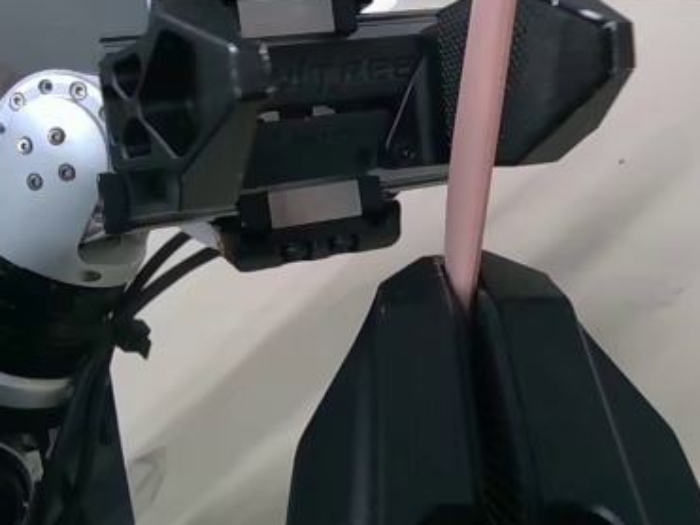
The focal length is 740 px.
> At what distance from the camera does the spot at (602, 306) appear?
26 centimeters
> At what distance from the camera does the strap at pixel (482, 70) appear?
8 centimeters
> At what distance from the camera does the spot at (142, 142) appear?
13 centimeters
